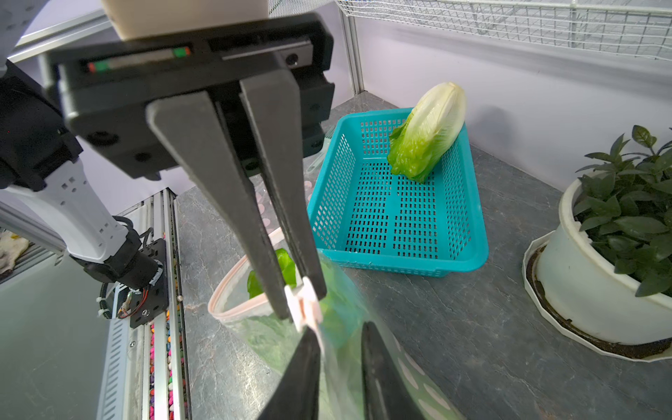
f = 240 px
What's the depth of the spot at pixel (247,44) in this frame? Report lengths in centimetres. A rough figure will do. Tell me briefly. 9 cm, roughly.
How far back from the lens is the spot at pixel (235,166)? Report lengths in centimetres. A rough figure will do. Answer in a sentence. I'd estimate 8 cm.
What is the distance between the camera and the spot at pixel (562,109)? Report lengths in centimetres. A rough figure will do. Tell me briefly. About 39 cm from the camera.
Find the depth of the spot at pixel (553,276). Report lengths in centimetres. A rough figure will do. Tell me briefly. About 31 cm from the camera.
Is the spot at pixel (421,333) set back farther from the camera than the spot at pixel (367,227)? No.
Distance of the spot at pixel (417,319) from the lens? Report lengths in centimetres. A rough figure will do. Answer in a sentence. I'd say 36 cm.
